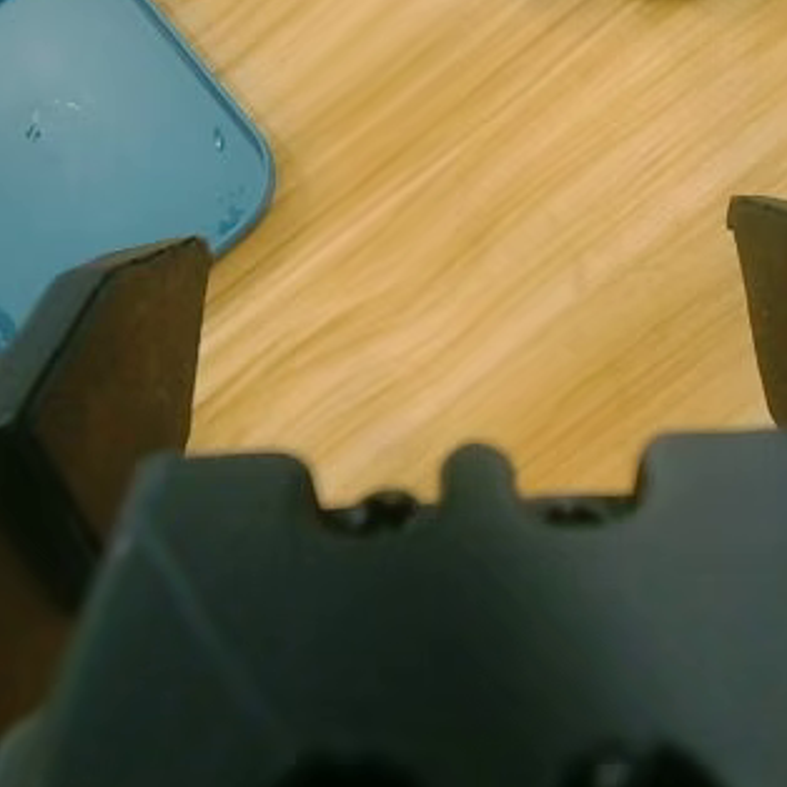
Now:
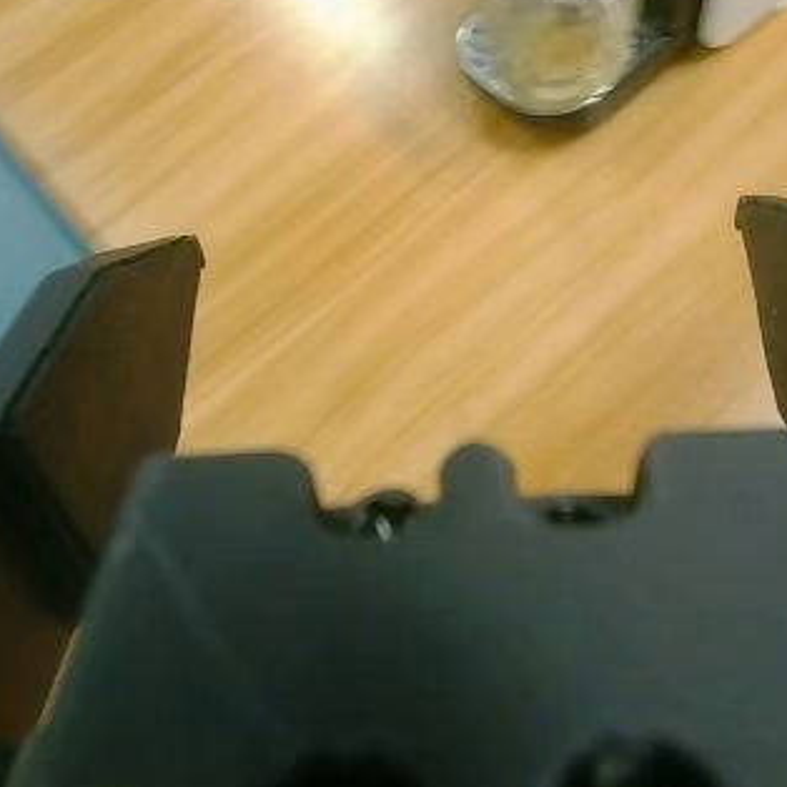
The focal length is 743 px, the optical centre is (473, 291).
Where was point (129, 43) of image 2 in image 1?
out of view
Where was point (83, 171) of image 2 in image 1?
[208, 9]
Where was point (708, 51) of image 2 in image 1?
out of view
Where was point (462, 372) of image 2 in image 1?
[581, 226]
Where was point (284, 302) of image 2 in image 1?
[406, 149]
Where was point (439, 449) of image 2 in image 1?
[556, 299]
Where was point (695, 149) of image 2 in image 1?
out of view
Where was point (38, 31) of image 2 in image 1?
out of view
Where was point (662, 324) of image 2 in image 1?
out of view
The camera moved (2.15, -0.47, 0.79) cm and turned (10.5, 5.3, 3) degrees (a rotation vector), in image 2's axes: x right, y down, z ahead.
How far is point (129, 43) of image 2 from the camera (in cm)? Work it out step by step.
Match in image 1: out of view, so can't triangulate
Depth ≈ 41.9 cm
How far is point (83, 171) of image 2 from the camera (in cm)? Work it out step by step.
Match in image 1: (208, 9)
Lens distortion: small
Corrected for the turn = (208, 9) rotated by (-10.5, -5.3, -3) degrees = (132, 164)
Shift in x = 132 - 83 = 49 px
Pixels from centre = 132 - 473 = -341 px
Depth = (focal length × move right - pixels from centre × move ahead) / shift = (743 × 2.15 - (-341) × 0.79) / 49 = (1597.45 - (-269.39)) / 49 = 1866.84 / 49 = 38.1 cm
